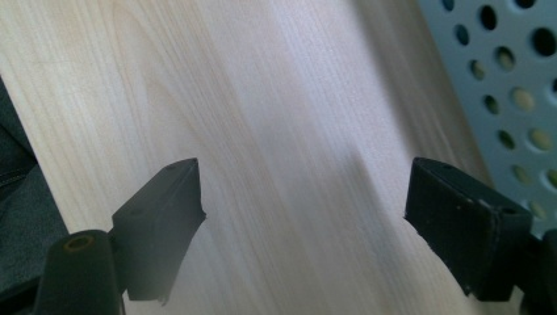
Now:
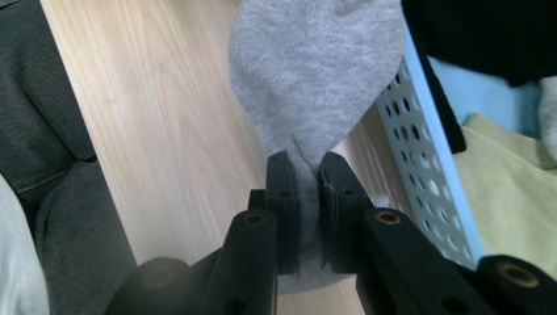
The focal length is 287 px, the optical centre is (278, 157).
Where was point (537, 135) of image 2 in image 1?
out of view
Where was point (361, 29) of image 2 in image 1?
out of view
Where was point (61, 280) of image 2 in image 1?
out of view
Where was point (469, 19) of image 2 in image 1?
out of view
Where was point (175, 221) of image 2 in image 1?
hidden
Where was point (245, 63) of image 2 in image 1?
out of view
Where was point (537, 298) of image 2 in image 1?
on the gripper
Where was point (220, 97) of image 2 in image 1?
[201, 44]
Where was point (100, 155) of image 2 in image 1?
[34, 140]
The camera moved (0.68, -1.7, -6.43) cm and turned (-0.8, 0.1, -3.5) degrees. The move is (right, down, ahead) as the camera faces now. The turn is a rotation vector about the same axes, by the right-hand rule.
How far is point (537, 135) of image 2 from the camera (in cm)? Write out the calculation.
Same point in image 1: out of view, so can't triangulate
Depth ≈ 19.0 cm
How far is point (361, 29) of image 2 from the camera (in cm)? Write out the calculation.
Same point in image 1: out of view, so can't triangulate
Depth ≈ 9.5 cm
